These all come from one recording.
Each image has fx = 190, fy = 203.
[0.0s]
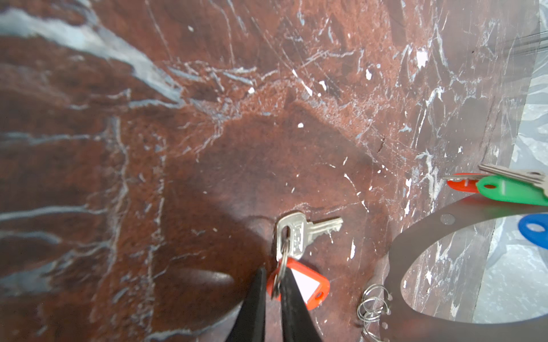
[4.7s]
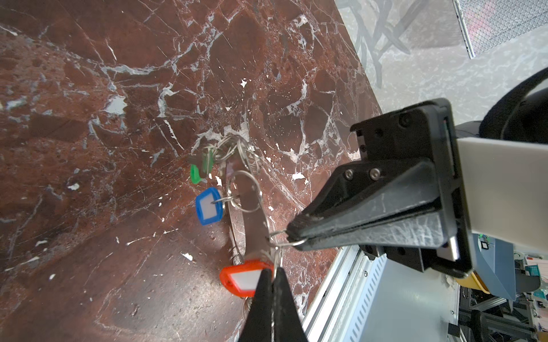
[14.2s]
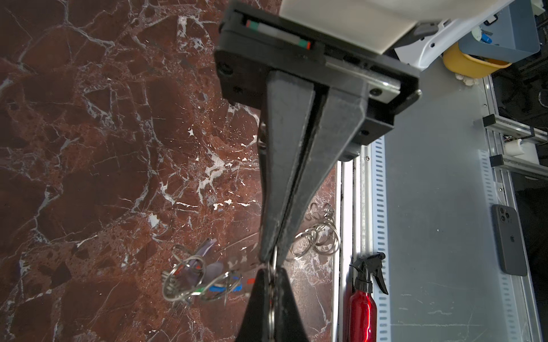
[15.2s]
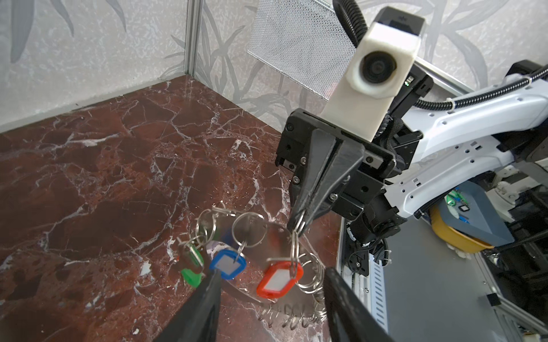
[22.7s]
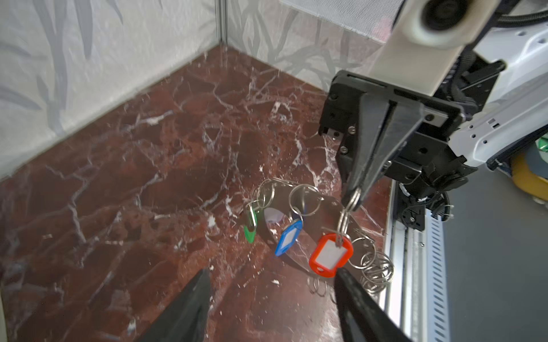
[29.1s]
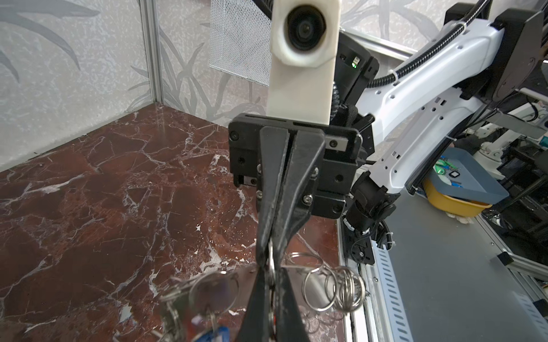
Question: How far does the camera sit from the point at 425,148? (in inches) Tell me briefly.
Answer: Somewhere near 13.7 inches.

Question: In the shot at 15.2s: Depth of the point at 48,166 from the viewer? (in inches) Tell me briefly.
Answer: About 13.9 inches from the camera.

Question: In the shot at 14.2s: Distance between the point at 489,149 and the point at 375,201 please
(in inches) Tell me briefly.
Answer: 18.1 inches

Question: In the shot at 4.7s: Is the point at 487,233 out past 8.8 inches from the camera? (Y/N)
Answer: N

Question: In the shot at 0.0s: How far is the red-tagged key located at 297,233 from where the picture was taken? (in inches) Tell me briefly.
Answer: It's about 4.1 inches away.

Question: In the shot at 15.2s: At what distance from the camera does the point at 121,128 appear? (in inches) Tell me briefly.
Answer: It's roughly 18.5 inches from the lens.

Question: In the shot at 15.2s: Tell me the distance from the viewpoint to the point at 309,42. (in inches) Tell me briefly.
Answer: That's 23.7 inches.

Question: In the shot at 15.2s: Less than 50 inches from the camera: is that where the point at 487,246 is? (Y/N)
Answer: Y

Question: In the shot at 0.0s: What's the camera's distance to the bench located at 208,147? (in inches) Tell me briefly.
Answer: I'd estimate 3.0 inches.

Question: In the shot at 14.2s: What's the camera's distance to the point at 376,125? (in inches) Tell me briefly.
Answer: The depth is 4.5 inches.

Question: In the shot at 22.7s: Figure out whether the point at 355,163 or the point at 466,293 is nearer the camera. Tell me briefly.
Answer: I'd say the point at 355,163.

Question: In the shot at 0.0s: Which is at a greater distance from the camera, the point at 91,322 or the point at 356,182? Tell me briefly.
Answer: the point at 356,182

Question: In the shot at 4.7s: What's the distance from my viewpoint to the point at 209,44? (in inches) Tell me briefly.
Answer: Close to 10.3 inches.

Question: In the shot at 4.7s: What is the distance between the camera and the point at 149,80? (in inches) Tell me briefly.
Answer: 8.2 inches from the camera.

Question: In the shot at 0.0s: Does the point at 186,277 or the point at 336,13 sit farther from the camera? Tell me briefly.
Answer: The point at 336,13 is deeper.

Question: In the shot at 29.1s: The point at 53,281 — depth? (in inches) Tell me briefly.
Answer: Approximately 11.0 inches.

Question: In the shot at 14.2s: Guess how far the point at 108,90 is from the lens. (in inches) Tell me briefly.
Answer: 13.5 inches from the camera.

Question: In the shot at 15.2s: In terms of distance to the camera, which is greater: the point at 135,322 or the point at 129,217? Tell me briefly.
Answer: The point at 129,217, I'd say.

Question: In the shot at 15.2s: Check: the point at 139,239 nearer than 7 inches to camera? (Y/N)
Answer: N

